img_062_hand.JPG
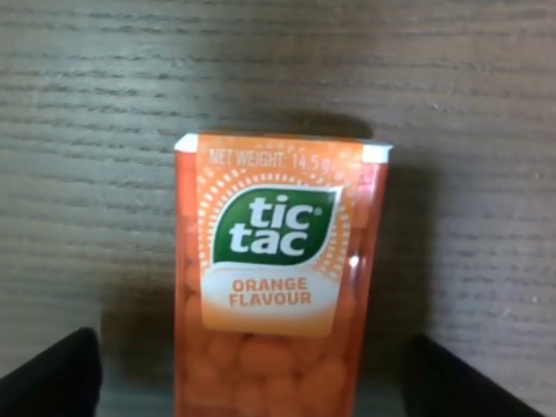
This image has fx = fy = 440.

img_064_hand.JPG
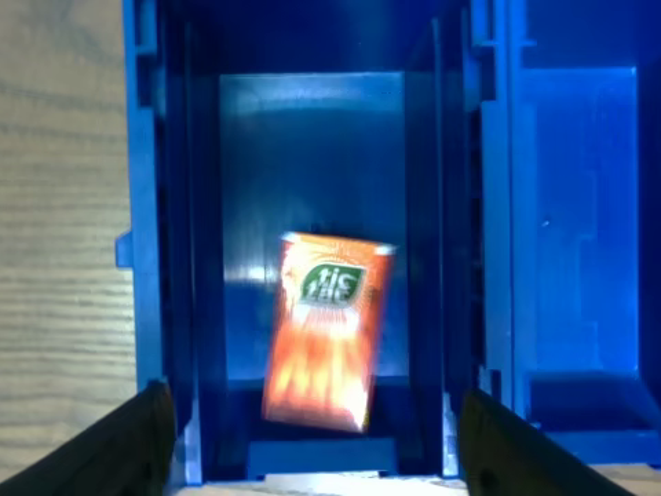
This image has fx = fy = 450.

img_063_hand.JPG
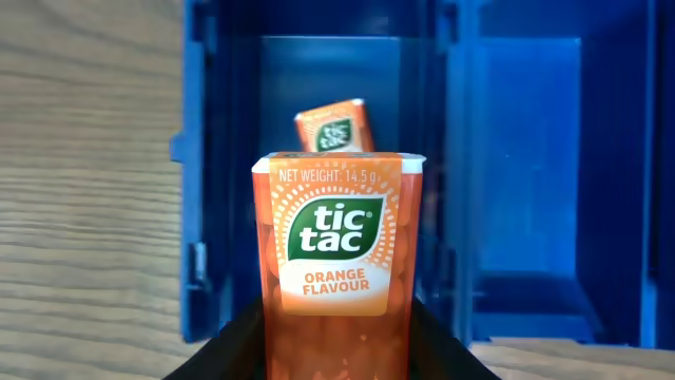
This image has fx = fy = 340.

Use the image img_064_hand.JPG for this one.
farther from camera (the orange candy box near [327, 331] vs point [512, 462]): the orange candy box near [327, 331]
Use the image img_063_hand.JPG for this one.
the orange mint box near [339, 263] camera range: 0.07 m
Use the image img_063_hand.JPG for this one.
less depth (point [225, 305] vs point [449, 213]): point [449, 213]
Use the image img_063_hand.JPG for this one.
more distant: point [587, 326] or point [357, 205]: point [587, 326]
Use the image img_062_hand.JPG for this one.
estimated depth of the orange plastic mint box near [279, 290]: 0.08 m
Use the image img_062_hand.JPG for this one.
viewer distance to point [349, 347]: 0.08 m
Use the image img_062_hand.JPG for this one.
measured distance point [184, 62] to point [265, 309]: 0.05 m
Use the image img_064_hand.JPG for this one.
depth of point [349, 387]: 0.16 m
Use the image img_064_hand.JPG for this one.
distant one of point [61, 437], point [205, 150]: point [61, 437]
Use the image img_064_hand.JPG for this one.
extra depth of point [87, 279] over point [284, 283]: 0.03 m
